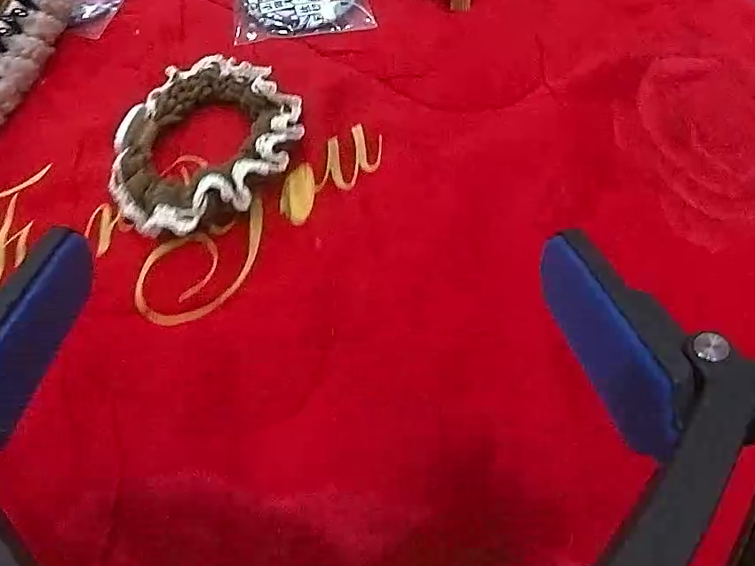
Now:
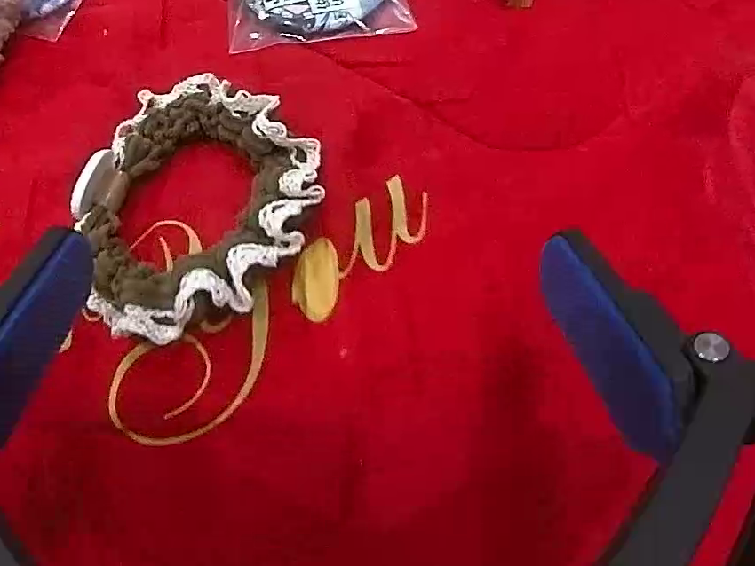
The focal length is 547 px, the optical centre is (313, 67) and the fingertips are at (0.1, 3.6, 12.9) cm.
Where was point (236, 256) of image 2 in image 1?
[239, 167]
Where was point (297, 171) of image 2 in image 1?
[284, 116]
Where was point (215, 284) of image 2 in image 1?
[223, 184]
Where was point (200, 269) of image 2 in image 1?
[212, 175]
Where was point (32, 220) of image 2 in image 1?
[79, 162]
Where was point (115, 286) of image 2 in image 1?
[148, 194]
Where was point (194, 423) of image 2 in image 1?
[204, 300]
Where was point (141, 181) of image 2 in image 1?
[167, 129]
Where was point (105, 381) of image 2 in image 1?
[135, 272]
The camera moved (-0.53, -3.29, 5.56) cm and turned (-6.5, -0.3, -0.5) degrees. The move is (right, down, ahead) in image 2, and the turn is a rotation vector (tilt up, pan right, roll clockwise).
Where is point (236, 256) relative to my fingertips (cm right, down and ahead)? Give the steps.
Same point in image 1: (239, 167)
Lens distortion: small
Corrected for the turn = (239, 167) rotated by (6.5, 0.3, 0.5) degrees = (242, 103)
Parallax in y = 103 - 256 = -153 px
Pixels from centre = 103 - 67 = 36 px
Depth = (focal length · move down - pixels from centre · move ahead) / parallax = (547 · (-3.29) - 36 · 5.56) / (-153) = (-1799.63 - 200.16) / (-153) = -1999.79 / (-153) = 13.1 cm
Right of the camera ≈ -1.9 cm
Down from the camera ≈ 4.8 cm
Offset = (right, down, depth) - fingertips = (-1.9, 4.8, 13.1) - (0.1, 3.6, 12.9) = (-2.0, 1.2, 0.2) cm
Between the fingers? maybe
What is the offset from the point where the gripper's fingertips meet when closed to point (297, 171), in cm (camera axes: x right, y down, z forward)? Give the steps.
Same point in image 1: (284, 116)
Lens distortion: small
Corrected for the turn = (284, 116) rotated by (6.5, 0.3, 0.5) degrees = (287, 54)
Parallax in y = 54 - 171 = -117 px
Pixels from centre = 54 - 67 = -13 px
Depth = (focal length · move down - pixels from centre · move ahead) / parallax = (547 · (-3.29) - (-13) · 5.56) / (-117) = (-1799.63 - (-72.28)) / (-117) = -1727.35 / (-117) = 14.8 cm
Right of the camera = (x - centre x) · depth / focal length = (297 - 313) · 14.8 / 547 = -0.4 cm
Down from the camera = (y - centre y) · depth / focal length = (171 - 67) · 14.8 / 547 = 2.8 cm
Offset = (right, down, depth) - fingertips = (-0.4, 2.8, 14.8) - (0.1, 3.6, 12.9) = (-0.5, -0.8, 1.9) cm
Between the fingers? no
